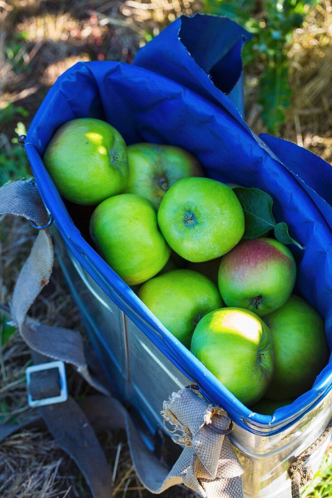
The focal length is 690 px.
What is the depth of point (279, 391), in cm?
60.8
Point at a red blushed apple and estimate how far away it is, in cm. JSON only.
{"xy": [257, 275], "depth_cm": 61.3}
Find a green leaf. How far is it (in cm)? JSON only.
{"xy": [256, 211], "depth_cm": 64.4}
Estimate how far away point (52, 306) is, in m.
0.887
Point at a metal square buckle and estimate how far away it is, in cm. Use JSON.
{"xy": [61, 383], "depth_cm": 74.8}
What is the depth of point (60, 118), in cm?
68.3
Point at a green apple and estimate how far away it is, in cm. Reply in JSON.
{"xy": [296, 348], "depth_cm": 60.0}
